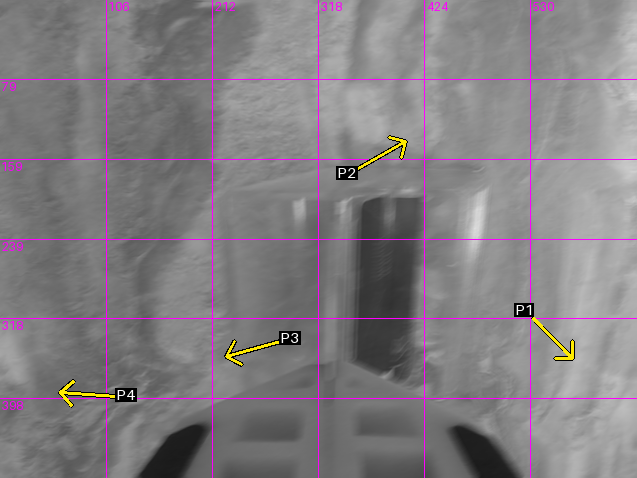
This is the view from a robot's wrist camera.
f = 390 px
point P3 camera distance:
19.2 cm
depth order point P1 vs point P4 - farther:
point P4
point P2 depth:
15.3 cm
